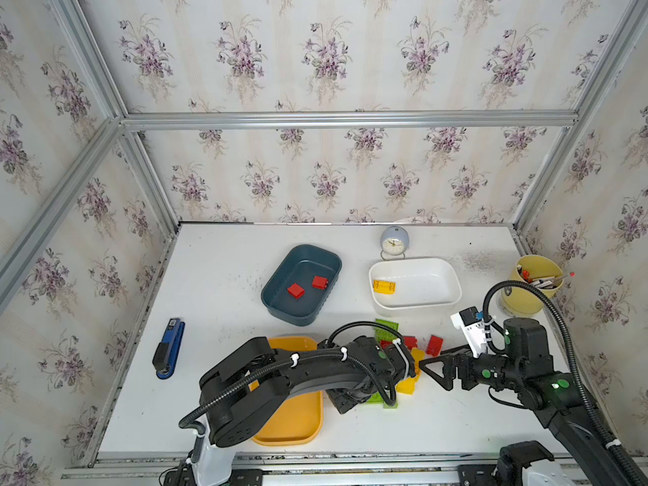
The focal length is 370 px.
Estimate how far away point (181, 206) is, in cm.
122.3
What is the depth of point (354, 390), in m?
0.691
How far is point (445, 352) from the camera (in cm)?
79.8
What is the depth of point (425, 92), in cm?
97.9
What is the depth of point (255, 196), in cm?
120.8
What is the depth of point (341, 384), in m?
0.583
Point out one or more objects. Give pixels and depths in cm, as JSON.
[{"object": "blue stapler", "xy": [165, 359], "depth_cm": 88.5}]
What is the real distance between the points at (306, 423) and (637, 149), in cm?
97.5
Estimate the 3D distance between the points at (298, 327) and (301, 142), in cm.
54.3
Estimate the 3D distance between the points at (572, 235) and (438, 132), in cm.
48.6
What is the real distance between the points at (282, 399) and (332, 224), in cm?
87.4
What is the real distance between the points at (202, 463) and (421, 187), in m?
0.971
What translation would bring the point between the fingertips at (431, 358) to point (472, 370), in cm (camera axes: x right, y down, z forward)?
5.4, -0.2, -8.9
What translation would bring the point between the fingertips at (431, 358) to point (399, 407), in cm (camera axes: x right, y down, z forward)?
-5.1, 13.8, 8.7
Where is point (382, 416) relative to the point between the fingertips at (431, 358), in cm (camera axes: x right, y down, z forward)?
-9.2, 15.3, 7.4
